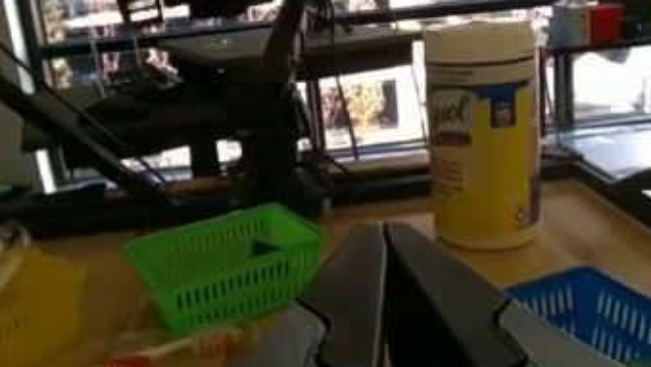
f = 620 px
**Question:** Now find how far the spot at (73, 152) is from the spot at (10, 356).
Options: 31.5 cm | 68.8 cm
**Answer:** 31.5 cm

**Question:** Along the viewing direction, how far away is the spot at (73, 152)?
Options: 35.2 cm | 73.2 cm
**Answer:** 73.2 cm

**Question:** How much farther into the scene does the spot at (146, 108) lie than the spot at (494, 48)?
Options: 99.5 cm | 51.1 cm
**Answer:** 51.1 cm

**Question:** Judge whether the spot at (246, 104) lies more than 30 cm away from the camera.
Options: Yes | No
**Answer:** Yes

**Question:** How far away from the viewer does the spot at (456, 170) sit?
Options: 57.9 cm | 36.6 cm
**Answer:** 57.9 cm

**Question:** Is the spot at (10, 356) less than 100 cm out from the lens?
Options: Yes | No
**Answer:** Yes

